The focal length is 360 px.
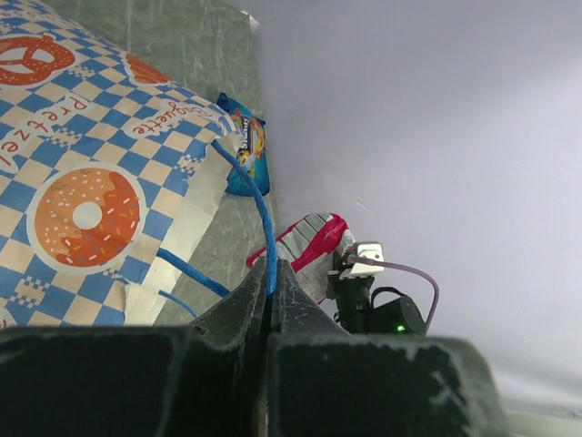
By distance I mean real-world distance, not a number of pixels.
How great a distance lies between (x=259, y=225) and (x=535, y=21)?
652 mm

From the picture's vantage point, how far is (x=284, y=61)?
2.806ft

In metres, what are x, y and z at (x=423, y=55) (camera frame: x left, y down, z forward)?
(-0.270, -0.337, 0.717)

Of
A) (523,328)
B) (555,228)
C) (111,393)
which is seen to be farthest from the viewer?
(523,328)

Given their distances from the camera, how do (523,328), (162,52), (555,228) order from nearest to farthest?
1. (162,52)
2. (555,228)
3. (523,328)

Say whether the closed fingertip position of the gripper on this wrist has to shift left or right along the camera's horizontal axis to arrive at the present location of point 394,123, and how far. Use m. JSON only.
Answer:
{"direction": "right", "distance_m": 0.225}

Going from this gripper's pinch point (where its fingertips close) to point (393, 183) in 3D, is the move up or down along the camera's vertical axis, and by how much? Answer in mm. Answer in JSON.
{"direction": "up", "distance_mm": 103}

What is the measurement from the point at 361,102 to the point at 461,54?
0.213 meters

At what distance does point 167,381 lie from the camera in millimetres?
35

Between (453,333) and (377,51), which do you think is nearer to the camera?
(377,51)

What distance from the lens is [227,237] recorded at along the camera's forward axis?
0.713 meters

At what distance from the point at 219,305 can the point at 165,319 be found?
52.3 centimetres

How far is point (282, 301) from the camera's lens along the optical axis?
3.79 inches

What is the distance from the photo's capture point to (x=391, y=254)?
849 mm

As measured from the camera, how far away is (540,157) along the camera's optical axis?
66.9 cm

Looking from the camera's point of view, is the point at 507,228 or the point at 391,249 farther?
the point at 391,249

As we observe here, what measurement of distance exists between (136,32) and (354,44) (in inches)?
17.79

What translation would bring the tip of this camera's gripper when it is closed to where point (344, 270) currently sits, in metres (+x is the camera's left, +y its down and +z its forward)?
(-0.086, 0.062, 0.429)

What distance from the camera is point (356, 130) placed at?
81.2cm

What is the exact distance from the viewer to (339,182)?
860 mm

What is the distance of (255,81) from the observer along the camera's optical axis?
829mm

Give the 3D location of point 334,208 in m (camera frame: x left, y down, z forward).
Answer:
(-0.109, -0.032, 0.882)

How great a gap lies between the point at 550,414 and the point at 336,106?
87.5 cm

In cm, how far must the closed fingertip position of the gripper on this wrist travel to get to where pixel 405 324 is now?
40.3

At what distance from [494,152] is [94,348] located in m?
0.804

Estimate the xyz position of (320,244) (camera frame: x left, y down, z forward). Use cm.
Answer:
(-5.2, 4.0, 60.8)

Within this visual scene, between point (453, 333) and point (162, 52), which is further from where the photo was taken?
point (453, 333)
